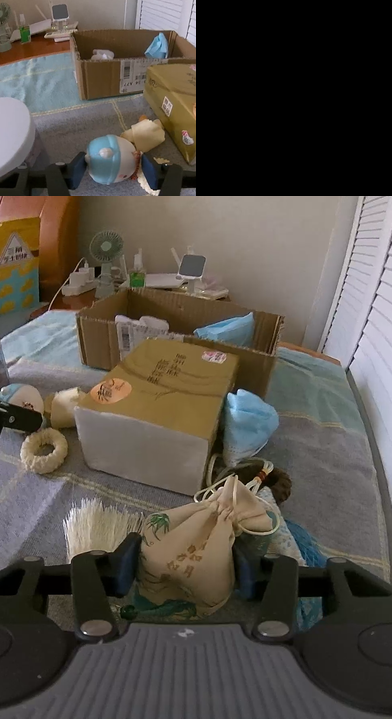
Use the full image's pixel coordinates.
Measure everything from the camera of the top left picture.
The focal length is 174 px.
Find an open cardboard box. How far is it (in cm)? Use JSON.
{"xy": [103, 79], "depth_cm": 24.0}
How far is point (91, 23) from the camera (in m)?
0.850
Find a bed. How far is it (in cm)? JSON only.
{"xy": [70, 121], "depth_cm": 23.2}
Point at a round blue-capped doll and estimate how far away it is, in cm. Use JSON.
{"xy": [110, 159], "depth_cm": 13.7}
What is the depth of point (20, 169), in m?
0.086
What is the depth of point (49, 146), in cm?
20.0
